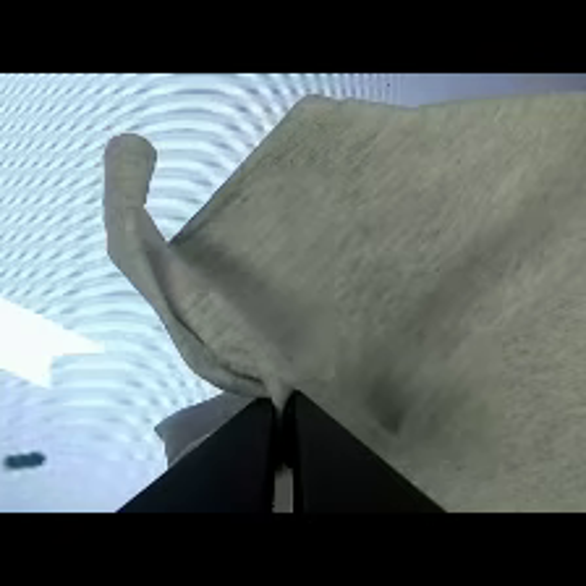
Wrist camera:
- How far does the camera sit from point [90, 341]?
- The distance between the lens and point [90, 341] is 24.4 cm.
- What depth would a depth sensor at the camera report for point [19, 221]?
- Seen from the camera, point [19, 221] lies at a depth of 23.7 cm.
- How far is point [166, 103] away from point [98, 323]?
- As the crow flies, point [166, 103] to point [98, 323] is 8.9 cm.
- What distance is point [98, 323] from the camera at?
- The camera's distance to point [98, 323] comes out to 24.5 cm.
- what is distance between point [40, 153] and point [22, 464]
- distance from point [40, 153] to point [22, 464] is roughly 11.9 cm
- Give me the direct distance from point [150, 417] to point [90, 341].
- A string stretched from point [150, 417] to point [90, 341] would measure 3.8 cm.
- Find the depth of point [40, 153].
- Measured from the camera, point [40, 153] is 23.6 cm away.
